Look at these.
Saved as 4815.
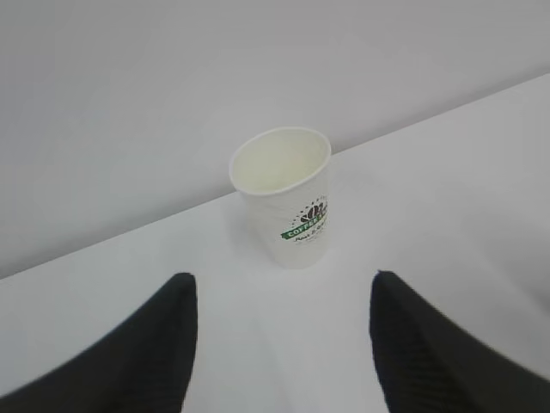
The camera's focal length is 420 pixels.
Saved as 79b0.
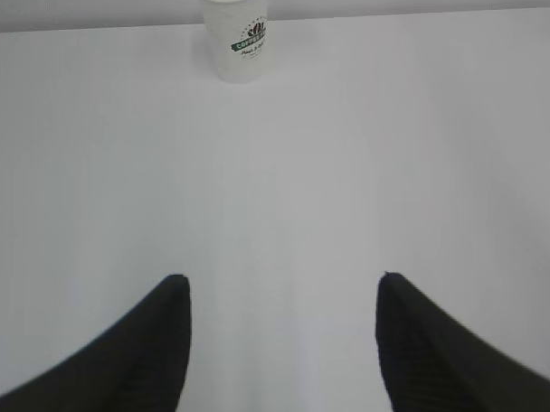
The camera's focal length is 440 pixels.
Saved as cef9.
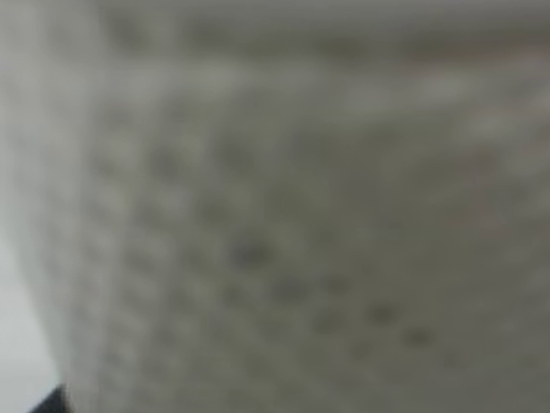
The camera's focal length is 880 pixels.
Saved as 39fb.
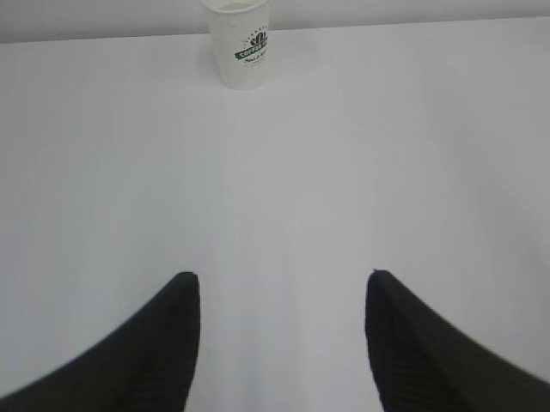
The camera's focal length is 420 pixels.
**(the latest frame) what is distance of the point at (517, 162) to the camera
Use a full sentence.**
Looking through the camera, the point at (517, 162) is about 46.7 cm away.

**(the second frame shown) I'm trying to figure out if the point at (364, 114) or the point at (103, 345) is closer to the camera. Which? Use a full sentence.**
Of the two, the point at (364, 114) and the point at (103, 345), the one nearest the camera is the point at (103, 345).

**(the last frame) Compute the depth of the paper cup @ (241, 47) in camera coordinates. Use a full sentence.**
Along the camera's viewing axis, the paper cup @ (241, 47) is 49.1 cm out.

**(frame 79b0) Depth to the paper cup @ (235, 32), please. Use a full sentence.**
The paper cup @ (235, 32) appears at a camera distance of 47.6 cm.

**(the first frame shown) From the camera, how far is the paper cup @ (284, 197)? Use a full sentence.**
From the look of it, the paper cup @ (284, 197) is 32.4 cm from the camera.

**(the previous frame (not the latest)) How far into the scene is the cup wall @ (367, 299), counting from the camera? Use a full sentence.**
Measured from the camera, the cup wall @ (367, 299) is 5.2 cm away.

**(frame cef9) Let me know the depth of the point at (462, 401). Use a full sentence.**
The image puts the point at (462, 401) at a depth of 5.8 cm.

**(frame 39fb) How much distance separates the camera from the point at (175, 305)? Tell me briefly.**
The point at (175, 305) sits 9.6 cm from the camera.

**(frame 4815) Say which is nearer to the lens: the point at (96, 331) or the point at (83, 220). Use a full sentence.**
In the comparison between the point at (96, 331) and the point at (83, 220), the closer to the camera is the point at (96, 331).

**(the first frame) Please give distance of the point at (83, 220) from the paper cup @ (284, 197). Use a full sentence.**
Going straight from the point at (83, 220) to the paper cup @ (284, 197) covers 28.1 cm.

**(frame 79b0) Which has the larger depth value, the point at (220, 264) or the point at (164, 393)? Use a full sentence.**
As for the point at (220, 264) and the point at (164, 393), the farther away is the point at (220, 264).

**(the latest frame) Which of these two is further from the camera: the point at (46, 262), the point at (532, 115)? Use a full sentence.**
Comparing the point at (46, 262) with the point at (532, 115), the object at greater depth is the point at (532, 115).

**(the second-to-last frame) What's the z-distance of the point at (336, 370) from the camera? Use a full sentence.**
The point at (336, 370) appears at a camera distance of 5.5 cm.

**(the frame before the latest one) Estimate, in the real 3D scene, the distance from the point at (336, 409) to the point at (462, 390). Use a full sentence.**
The straight-line distance between the point at (336, 409) and the point at (462, 390) is 0.8 cm.

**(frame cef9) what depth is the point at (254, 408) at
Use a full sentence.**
Seen from the camera, the point at (254, 408) lies at a depth of 5.9 cm.

